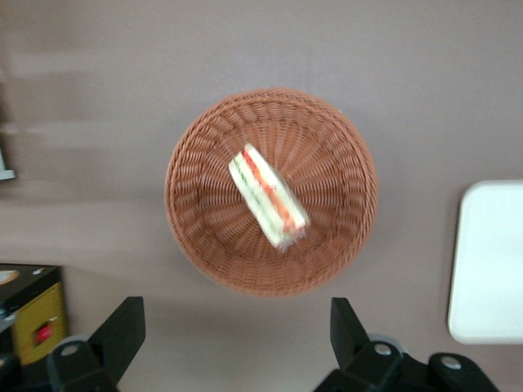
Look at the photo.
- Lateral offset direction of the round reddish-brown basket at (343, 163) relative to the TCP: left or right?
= right
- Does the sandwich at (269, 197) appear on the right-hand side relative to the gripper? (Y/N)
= Y
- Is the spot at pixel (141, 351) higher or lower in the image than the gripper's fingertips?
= lower
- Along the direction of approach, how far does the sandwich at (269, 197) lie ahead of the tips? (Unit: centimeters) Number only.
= 23.5
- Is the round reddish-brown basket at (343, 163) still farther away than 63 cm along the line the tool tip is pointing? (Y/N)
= N
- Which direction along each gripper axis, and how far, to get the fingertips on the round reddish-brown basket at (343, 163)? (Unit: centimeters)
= 13.0 right, 5.5 up, 30.9 forward
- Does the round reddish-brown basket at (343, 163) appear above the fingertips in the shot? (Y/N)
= Y
